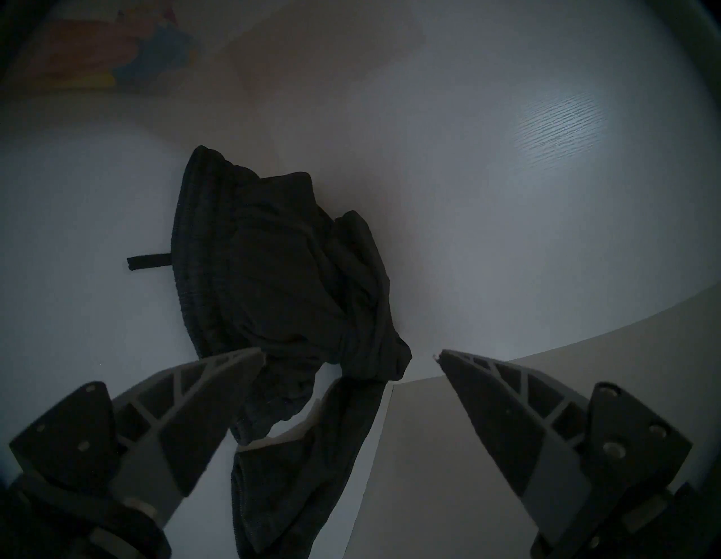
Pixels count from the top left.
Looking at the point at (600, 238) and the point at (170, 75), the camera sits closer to the point at (170, 75).
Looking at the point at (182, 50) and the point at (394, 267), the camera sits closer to the point at (182, 50).
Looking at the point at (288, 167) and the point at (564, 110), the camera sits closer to the point at (564, 110).
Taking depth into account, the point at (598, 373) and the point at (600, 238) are 7.2 inches apart.
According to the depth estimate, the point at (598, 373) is 12.2 inches from the camera.
